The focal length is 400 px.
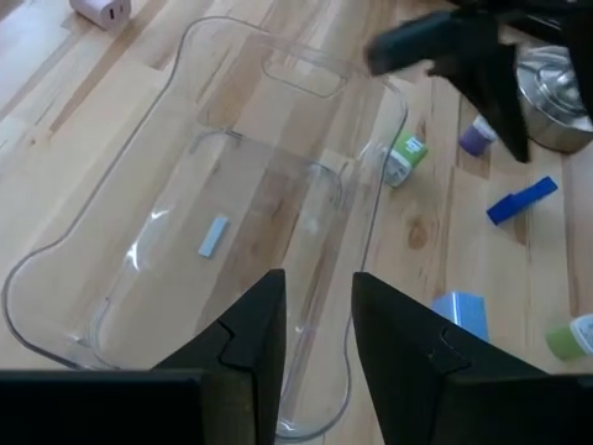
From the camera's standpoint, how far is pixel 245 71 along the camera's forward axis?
42.7cm

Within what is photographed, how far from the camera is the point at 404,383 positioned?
2.83 inches

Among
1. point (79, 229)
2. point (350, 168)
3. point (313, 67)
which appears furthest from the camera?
point (313, 67)

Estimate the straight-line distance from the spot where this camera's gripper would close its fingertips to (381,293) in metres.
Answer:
0.024

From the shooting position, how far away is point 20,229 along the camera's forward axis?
11.51 inches

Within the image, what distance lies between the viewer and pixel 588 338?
0.323 m

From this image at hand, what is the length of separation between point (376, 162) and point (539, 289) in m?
0.193

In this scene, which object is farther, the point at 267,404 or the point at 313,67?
the point at 313,67

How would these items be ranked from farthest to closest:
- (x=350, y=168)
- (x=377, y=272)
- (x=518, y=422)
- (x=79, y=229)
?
(x=350, y=168)
(x=377, y=272)
(x=79, y=229)
(x=518, y=422)

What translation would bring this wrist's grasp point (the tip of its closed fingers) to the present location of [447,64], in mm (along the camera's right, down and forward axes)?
(74, -104, 107)

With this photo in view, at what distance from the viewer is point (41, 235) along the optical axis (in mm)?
294

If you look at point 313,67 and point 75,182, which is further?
point 313,67

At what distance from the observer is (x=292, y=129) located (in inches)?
15.84

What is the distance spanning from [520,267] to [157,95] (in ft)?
1.262

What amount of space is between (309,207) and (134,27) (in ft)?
0.899

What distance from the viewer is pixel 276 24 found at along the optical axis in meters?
0.479

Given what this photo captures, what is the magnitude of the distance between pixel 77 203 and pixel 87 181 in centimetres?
2.2

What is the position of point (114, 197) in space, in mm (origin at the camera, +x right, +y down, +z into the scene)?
(-149, -21, 322)

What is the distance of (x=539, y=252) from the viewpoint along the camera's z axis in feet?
1.308

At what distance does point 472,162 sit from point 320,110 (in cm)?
17.4

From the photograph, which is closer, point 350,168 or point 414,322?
point 414,322

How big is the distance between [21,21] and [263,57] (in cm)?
24.5

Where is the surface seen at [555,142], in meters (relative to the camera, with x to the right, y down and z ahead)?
(0.305, -0.094, 0.481)

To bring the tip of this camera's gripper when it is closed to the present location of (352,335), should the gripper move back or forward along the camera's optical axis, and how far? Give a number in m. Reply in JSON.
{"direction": "forward", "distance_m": 0.206}

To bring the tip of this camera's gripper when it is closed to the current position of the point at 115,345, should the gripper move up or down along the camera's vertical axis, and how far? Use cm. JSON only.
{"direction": "down", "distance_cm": 6.5}

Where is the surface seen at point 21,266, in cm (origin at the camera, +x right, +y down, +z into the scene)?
(-19.9, 3.2, 28.0)

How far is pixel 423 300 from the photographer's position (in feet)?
1.129
